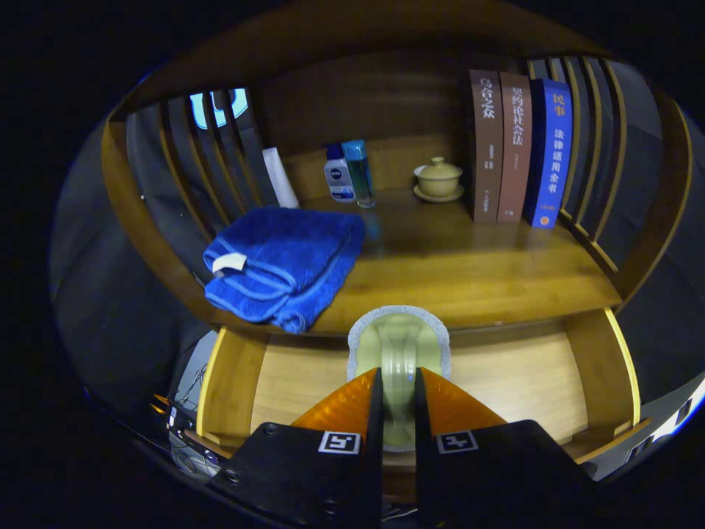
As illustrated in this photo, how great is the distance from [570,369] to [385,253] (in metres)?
0.33

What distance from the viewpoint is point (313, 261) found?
0.835ft

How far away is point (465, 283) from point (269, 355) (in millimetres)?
332

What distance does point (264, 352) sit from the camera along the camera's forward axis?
367 millimetres

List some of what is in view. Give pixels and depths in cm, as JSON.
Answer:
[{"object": "countertop", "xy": [476, 280], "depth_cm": 23.4}, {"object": "open drawer", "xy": [512, 375], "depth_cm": 22.6}, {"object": "folded blue towel", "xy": [280, 264], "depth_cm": 24.8}, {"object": "lidded teacup", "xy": [438, 178], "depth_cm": 33.5}, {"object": "pale green cup", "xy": [399, 352], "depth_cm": 13.0}]

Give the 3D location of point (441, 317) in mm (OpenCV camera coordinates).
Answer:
(83, 58, 210)

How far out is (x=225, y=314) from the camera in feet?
0.94

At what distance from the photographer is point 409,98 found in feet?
1.06

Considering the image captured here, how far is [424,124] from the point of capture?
14.04 inches

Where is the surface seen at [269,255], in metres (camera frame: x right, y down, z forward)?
(-0.095, -0.012, 0.263)

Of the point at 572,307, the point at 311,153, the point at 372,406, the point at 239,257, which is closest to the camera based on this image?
the point at 372,406

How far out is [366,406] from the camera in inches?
3.53

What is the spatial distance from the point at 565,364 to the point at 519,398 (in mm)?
90

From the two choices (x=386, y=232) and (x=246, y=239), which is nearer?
(x=246, y=239)

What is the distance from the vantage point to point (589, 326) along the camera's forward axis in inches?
6.92

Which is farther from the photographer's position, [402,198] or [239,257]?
[402,198]

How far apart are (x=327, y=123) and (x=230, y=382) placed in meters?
0.52

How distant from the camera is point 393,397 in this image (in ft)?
0.38
